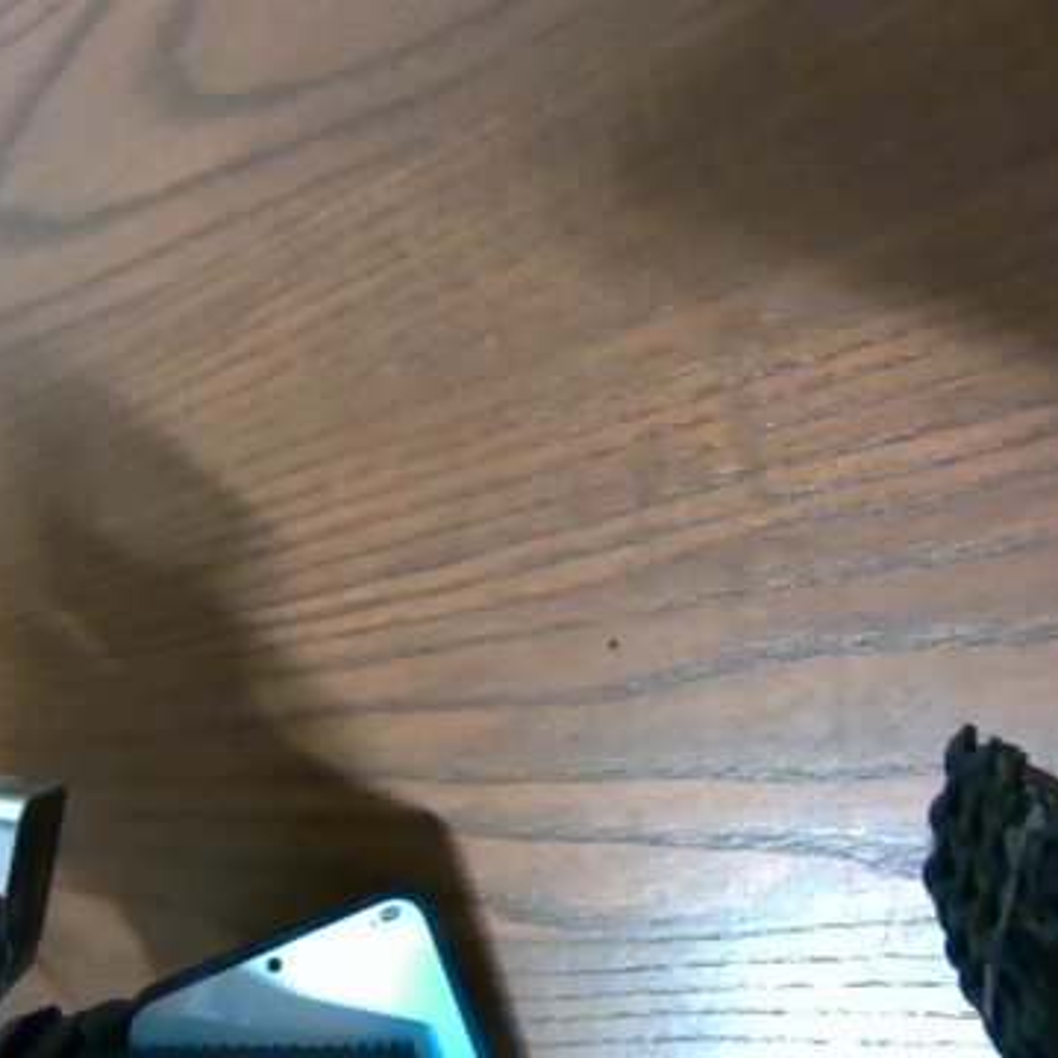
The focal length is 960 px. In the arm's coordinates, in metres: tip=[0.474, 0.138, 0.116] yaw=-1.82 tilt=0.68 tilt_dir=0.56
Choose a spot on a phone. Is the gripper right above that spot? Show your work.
Phone: pixel (342, 985)
Where the gripper would land: (723, 701)
Offset right in the image ≈ -0.084 m
Offset up in the image ≈ -0.073 m
Image right, in the arm's axes = (cos(yaw), sin(yaw)) = (cos(-1.82), sin(-1.82)) = (-0.247, -0.969)
Image up, in the arm's axes = (-sin(yaw), cos(yaw)) = (0.969, -0.247)
Move = offset right · image right + offset up · image up = -0.084 · (-0.247, -0.969) + (-0.073) · (0.969, -0.247) = (-0.050, 0.099) m
New position = tip + move = (0.474, 0.138) + (-0.050, 0.099) = (0.424, 0.237) m
Length of the move = √((-0.050)² + 0.099²) = 0.111 m
Lined up (within 0.02 m)? 0.111 ≥ 0.02, so no
